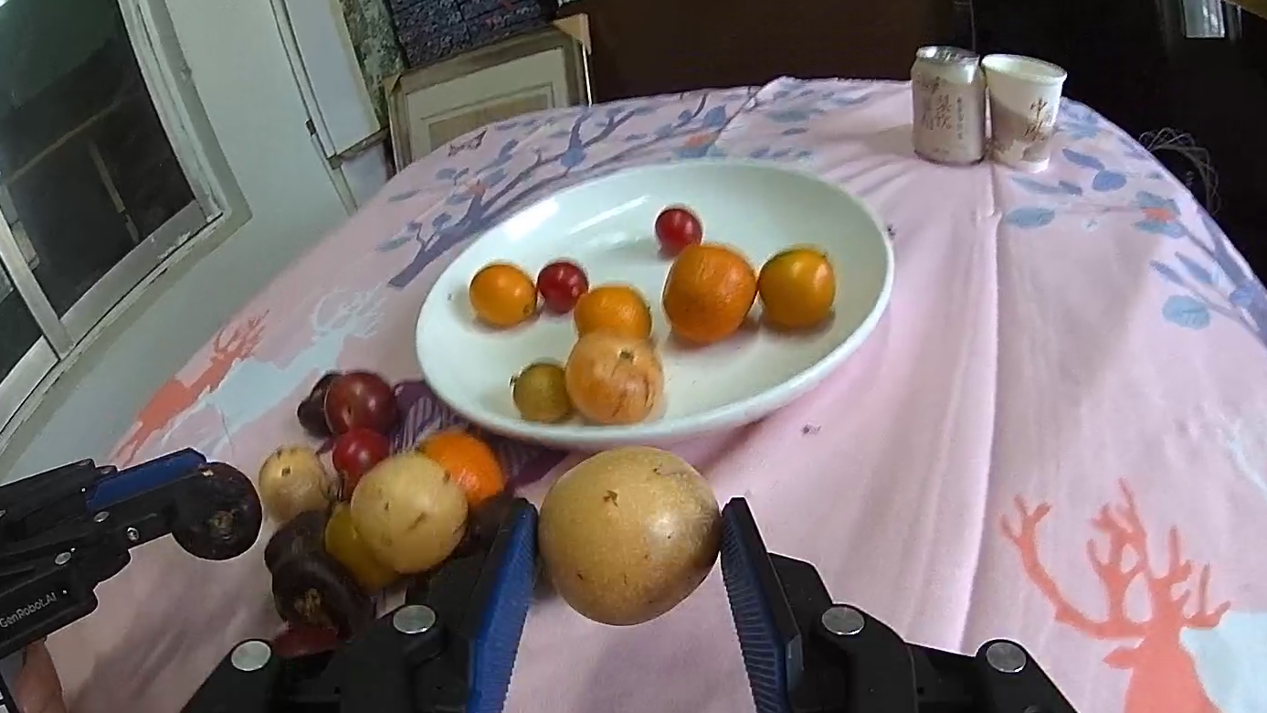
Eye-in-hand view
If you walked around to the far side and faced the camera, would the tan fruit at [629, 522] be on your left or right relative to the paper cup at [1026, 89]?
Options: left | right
right
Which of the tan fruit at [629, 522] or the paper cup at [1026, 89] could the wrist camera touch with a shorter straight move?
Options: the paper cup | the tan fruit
the tan fruit
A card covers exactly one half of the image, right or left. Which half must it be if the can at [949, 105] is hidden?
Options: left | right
right
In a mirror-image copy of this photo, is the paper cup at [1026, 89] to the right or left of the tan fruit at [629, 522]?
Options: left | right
left
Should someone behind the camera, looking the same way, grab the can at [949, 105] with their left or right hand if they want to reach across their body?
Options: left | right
left
